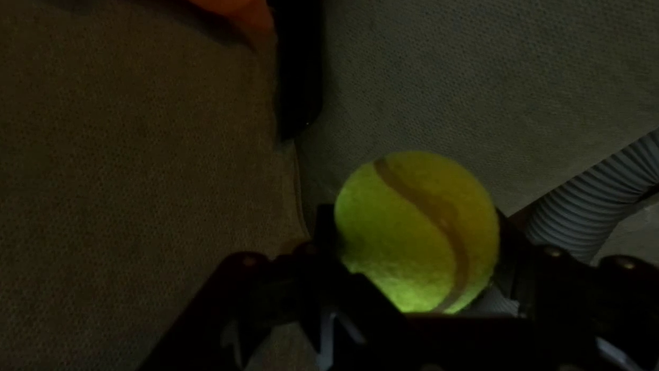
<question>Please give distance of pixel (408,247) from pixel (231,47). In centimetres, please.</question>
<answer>around 25.8 cm</answer>
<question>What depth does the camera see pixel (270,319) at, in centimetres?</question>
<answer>around 11.7 cm</answer>
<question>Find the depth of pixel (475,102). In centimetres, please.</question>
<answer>around 27.7 cm</answer>
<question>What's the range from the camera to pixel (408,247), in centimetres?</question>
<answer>around 13.0 cm</answer>
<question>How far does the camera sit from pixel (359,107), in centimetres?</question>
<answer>around 32.5 cm</answer>
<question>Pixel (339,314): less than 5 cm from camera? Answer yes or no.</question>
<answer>no</answer>
